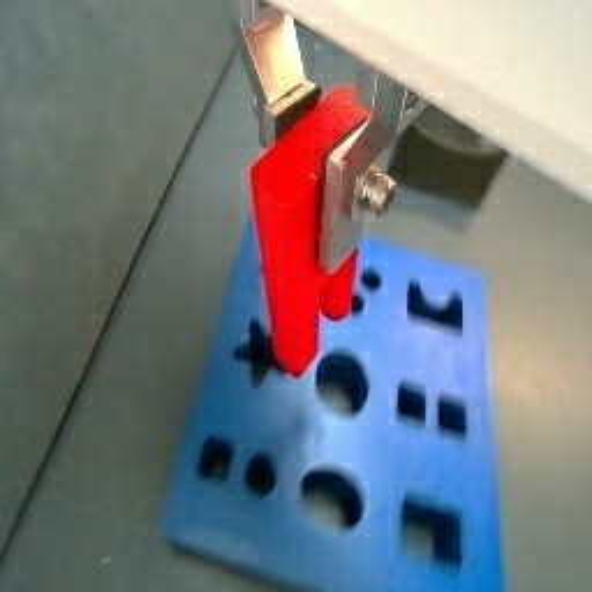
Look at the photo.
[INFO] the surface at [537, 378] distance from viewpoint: 35.8 centimeters
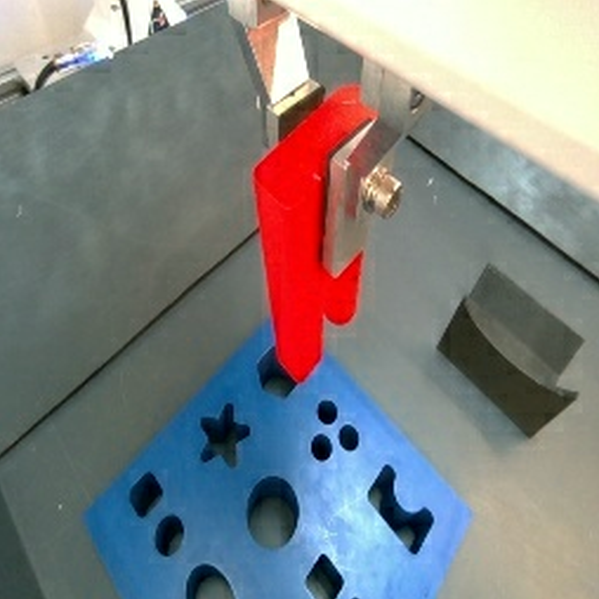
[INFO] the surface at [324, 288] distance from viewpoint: 16.1 centimeters
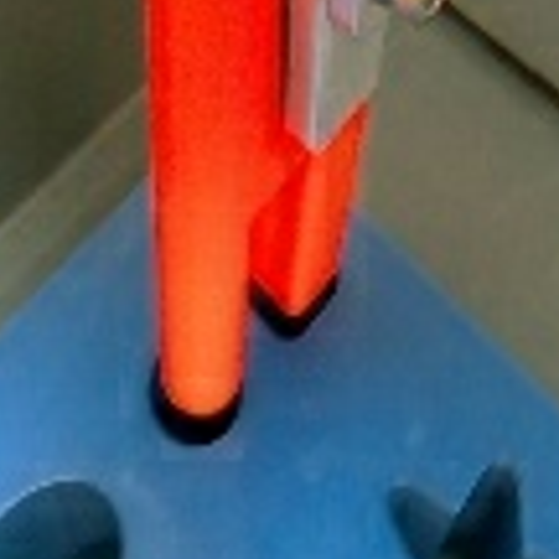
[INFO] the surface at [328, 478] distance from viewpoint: 19.0 centimeters
